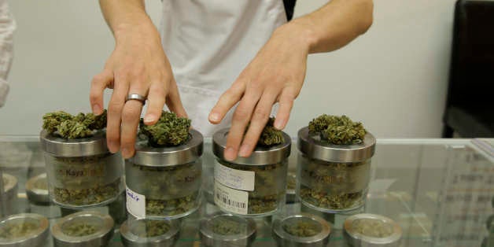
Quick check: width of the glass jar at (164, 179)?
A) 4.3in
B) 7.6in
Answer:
A
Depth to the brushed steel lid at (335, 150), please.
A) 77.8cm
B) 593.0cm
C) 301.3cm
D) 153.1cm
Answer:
A
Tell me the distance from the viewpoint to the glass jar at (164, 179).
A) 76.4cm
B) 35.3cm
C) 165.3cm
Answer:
A
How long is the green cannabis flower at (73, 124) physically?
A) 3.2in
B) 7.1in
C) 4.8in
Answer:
A
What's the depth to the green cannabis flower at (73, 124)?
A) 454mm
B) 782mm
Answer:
B
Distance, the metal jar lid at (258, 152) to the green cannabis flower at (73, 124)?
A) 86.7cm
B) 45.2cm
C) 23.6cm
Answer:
C
